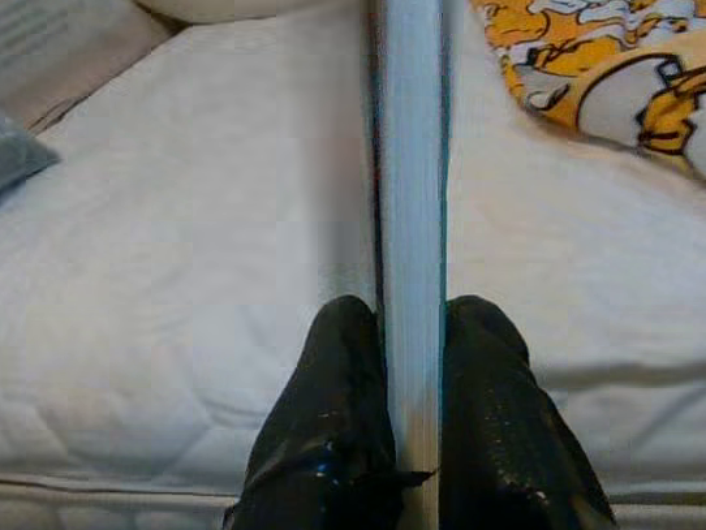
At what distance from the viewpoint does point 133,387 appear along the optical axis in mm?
406

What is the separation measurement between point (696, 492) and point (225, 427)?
0.315 m

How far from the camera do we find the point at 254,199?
569mm

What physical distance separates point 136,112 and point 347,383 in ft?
2.997

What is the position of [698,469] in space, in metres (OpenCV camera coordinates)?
(0.216, 0.128, 0.325)

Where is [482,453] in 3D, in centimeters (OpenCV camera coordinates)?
(1.5, 2.2, 6.0)

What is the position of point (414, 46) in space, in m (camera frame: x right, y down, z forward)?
(0.009, -0.030, 0.074)

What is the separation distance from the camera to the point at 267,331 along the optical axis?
410 millimetres

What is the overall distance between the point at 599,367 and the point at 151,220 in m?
0.458

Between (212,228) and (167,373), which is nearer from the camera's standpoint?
(167,373)

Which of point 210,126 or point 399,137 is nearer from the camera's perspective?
point 399,137

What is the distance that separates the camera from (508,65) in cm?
68.7

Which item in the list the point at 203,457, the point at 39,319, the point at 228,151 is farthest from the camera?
the point at 228,151

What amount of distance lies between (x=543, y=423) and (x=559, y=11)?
0.907 metres

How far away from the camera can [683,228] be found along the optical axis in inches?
15.66

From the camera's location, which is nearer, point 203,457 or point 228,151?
point 203,457

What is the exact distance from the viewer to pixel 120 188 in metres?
0.652

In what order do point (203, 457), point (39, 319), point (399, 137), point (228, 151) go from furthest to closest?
1. point (228, 151)
2. point (39, 319)
3. point (203, 457)
4. point (399, 137)

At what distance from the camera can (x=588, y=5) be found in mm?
810

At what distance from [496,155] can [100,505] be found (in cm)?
47.4

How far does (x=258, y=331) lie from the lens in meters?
0.412

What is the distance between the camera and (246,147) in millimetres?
678

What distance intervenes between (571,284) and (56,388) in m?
0.404
